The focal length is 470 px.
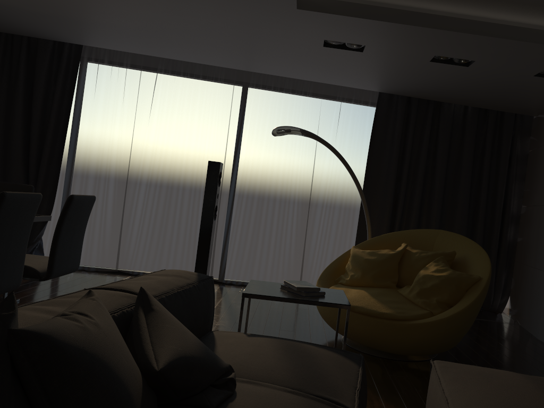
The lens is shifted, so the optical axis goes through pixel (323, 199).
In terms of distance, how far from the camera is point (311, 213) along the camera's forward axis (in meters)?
5.86

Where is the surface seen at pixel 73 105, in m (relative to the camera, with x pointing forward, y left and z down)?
(5.41, 2.90, -1.08)

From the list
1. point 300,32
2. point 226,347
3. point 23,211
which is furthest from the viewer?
point 300,32

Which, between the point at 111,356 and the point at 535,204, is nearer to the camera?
the point at 111,356

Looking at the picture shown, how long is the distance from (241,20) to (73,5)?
1.44 meters

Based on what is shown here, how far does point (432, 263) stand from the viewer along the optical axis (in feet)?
12.6

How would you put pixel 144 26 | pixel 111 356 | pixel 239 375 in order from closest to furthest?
pixel 111 356 < pixel 239 375 < pixel 144 26

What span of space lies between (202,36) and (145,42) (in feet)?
2.49

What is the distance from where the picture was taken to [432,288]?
3.56 metres

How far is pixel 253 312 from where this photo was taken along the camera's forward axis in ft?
14.6

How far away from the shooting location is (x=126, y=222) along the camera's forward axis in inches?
218

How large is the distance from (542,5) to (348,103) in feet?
9.59

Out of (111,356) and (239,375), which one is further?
(239,375)

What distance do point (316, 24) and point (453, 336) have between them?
8.42 feet

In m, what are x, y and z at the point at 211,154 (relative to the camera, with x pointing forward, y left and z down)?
(5.70, 1.36, -0.54)

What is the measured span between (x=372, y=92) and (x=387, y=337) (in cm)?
350

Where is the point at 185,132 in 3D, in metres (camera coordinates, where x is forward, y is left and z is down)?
(5.67, 1.68, -0.82)

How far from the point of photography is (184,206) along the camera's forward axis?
562 cm

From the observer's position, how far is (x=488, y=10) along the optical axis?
3488 mm

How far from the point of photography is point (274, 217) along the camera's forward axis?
577cm

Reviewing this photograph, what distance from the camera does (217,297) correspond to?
16.1ft

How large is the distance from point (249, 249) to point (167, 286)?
378cm

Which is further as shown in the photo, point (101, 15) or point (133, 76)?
point (133, 76)
